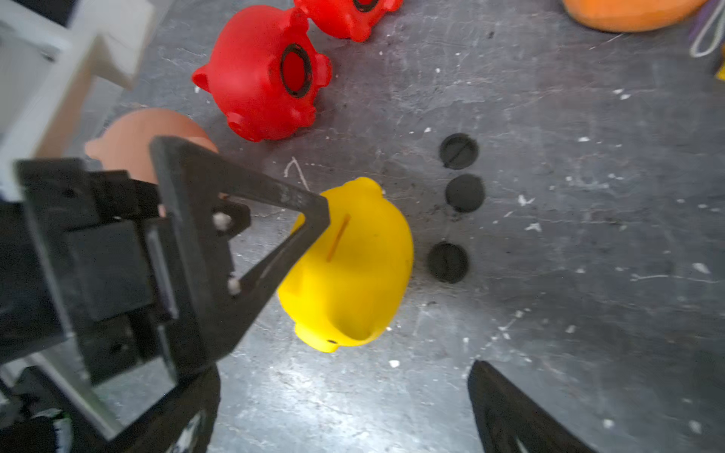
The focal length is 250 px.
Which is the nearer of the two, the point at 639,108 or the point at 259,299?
the point at 259,299

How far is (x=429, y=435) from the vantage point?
211 millimetres

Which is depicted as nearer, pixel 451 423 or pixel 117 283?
pixel 117 283

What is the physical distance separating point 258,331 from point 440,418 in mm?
185

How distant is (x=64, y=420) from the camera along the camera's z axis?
0.28m

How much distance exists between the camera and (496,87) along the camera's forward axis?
26.3 cm

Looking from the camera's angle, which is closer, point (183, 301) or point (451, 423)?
point (183, 301)

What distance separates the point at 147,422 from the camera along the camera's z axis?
7.1cm

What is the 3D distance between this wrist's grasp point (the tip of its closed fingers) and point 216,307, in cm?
5.3

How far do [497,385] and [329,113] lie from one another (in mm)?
293

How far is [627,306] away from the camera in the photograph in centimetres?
20.0

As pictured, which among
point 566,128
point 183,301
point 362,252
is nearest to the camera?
point 183,301

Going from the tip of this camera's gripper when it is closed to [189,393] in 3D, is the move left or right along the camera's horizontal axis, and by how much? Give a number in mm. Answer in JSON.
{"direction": "left", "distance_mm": 52}

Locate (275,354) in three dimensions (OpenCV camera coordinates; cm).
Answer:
(-7.4, 11.9, 25.6)

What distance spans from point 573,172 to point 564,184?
0.51 inches

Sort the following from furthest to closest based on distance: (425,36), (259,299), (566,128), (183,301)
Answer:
(425,36) > (566,128) > (259,299) > (183,301)

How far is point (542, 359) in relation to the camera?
0.20m

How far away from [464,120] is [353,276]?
20.7 centimetres

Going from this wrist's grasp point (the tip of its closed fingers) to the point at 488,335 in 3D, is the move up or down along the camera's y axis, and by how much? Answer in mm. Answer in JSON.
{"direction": "down", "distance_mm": 36}

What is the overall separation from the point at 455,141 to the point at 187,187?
0.25m

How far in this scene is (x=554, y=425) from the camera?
0.06 meters

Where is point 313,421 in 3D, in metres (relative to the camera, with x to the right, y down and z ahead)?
(-0.033, 0.168, 0.234)

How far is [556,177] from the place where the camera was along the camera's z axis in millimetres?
232

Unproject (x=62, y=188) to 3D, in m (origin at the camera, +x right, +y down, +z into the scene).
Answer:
(-0.083, -0.010, 0.074)

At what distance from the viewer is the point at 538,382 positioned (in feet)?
0.66

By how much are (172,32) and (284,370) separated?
504 mm

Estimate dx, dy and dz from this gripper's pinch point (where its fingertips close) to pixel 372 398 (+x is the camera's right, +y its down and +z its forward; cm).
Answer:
(2.0, 9.3, 13.2)
